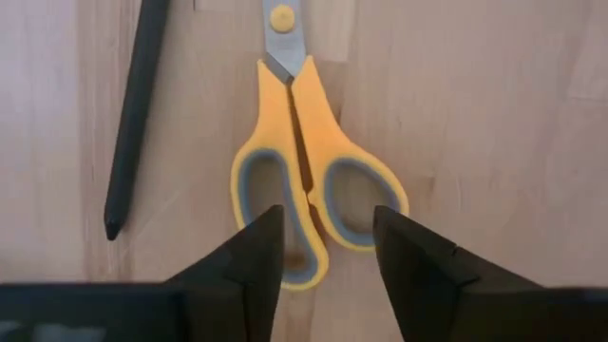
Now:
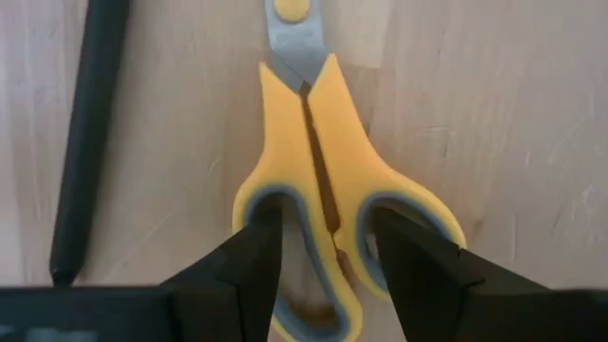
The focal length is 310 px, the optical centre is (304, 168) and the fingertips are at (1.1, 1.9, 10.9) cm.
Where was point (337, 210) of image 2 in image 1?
[311, 174]
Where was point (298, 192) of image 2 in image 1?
[281, 157]
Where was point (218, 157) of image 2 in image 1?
[226, 136]
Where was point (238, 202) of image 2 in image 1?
[236, 163]
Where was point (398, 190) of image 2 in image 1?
[356, 158]
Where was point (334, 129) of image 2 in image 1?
[310, 109]
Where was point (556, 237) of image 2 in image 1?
[494, 193]
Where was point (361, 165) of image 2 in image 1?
[328, 138]
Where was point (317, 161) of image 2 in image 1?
[297, 135]
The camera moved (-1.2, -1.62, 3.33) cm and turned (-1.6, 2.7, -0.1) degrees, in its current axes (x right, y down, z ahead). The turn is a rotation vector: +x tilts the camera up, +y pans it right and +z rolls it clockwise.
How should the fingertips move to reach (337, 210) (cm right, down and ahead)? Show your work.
Match in image 1: (311, 174)
Lens distortion: small
Corrected for the turn = (311, 174) rotated by (1.6, -2.7, 0.1) degrees = (296, 165)
Parallax in y = 165 - 210 = -45 px
Pixels from centre = 165 - 168 = -3 px
Depth = (focal length · move down - pixels from centre · move ahead) / parallax = (310 · (-1.62) - (-3) · 3.33) / (-45) = (-502.2 - (-9.99)) / (-45) = -492.21 / (-45) = 10.9 cm
Right of the camera = (x - centre x) · depth / focal length = (337 - 304) · 10.9 / 310 = 1.2 cm
Down from the camera = (y - centre y) · depth / focal length = (210 - 168) · 10.9 / 310 = 1.5 cm
Offset = (right, down, depth) - fingertips = (1.2, 1.5, 10.9) - (1.1, 1.9, 10.9) = (0.1, -0.4, 0.0) cm
Between the fingers? yes
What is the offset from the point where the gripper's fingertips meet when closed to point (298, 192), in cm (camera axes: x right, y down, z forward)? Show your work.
Match in image 1: (281, 157)
Lens distortion: small
Corrected for the turn = (281, 157) rotated by (1.6, -2.7, 0.1) degrees = (266, 148)
Parallax in y = 148 - 192 = -44 px
Pixels from centre = 148 - 168 = -20 px
Depth = (focal length · move down - pixels from centre · move ahead) / parallax = (310 · (-1.62) - (-20) · 3.33) / (-44) = (-502.2 - (-66.6)) / (-44) = -435.6 / (-44) = 9.9 cm
Right of the camera = (x - centre x) · depth / focal length = (298 - 304) · 9.9 / 310 = -0.2 cm
Down from the camera = (y - centre y) · depth / focal length = (192 - 168) · 9.9 / 310 = 0.8 cm
Offset = (right, down, depth) - fingertips = (-0.2, 0.8, 9.9) - (1.1, 1.9, 10.9) = (-1.3, -1.1, -1.0) cm
Between the fingers? maybe
